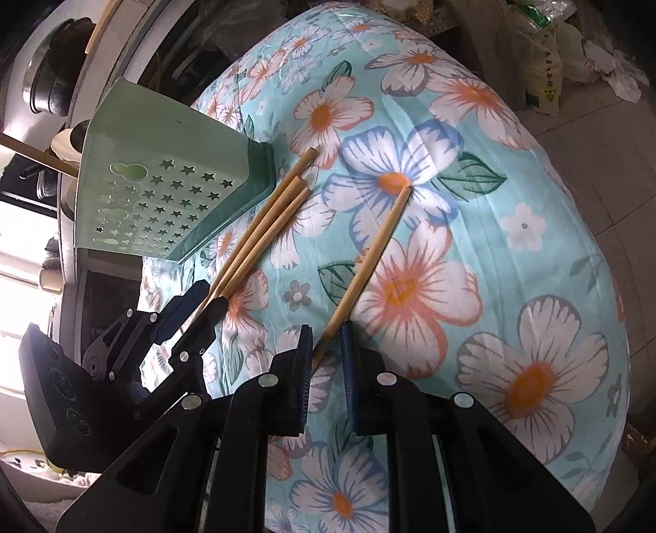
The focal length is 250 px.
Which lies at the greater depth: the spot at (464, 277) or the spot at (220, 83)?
The spot at (220, 83)
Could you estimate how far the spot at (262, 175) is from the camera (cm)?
17.6 centimetres
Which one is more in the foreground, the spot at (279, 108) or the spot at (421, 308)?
The spot at (421, 308)
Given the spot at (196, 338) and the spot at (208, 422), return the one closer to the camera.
The spot at (208, 422)
